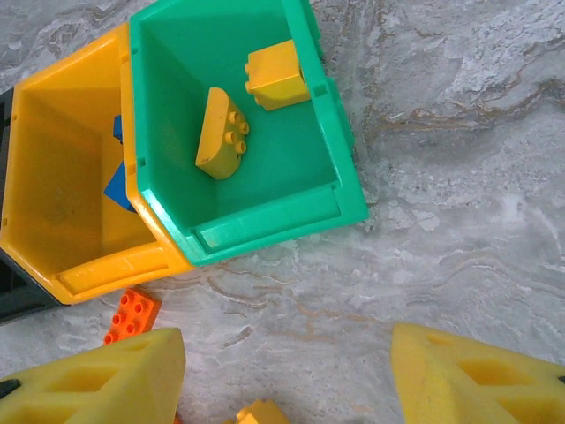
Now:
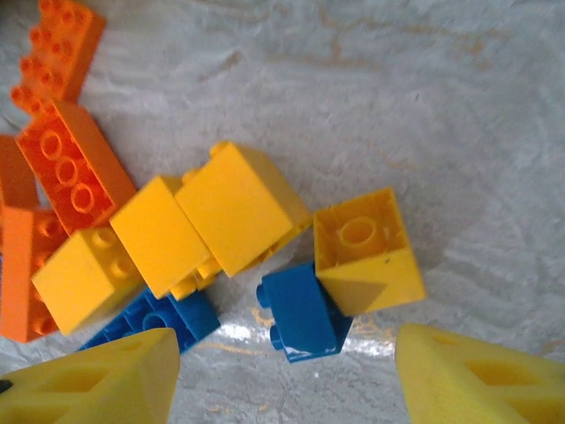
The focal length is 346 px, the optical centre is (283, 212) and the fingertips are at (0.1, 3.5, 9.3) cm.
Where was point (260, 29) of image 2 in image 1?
[262, 313]
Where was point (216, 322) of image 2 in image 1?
out of view
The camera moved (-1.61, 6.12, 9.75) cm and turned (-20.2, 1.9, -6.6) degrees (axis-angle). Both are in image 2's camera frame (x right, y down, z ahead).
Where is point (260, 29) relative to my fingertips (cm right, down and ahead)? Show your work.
In image 1: (262, 313)
Lens distortion: small
With the camera's turn undone = (262, 313) rotated by (20.2, -1.9, 6.6) degrees = (247, 185)
Disparity in y = 185 − 29 = 156 px
Pixels from centre = 185 − 212 = -27 px
Depth = (focal length × move down − pixels from centre × move ahead) ÷ disparity = (346 × 6.12 − (-27) × 9.75) ÷ 156 = (2117.52 − (-263.25)) ÷ 156 = 2380.77 ÷ 156 = 15.3 cm
Right of the camera = (x − centre x) × depth ÷ focal length = (260 − 283) × 15.3 ÷ 346 = -1.0 cm
Down from the camera = (y − centre y) × depth ÷ focal length = (29 − 212) × 15.3 ÷ 346 = -8.1 cm
Offset = (right, down, depth) − fingertips = (-1.0, -8.1, 15.3) − (0.1, 3.5, 9.3) = (-1.1, -11.6, 6.0) cm
Between the fingers? no
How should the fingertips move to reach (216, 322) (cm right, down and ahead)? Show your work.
In image 1: out of view, so can't triangulate
Depth by eye ≈ 15.6 cm
Right of the camera = (x − centre x) × depth ÷ focal length = (216 − 283) × 15.6 ÷ 346 = -3.0 cm
Down from the camera = (y − centre y) × depth ÷ focal length = (322 − 212) × 15.6 ÷ 346 = 5.0 cm
Offset = (right, down, depth) − fingertips = (-3.0, 5.0, 15.6) − (0.1, 3.5, 9.3) = (-3.1, 1.5, 6.3) cm
Between the fingers? no
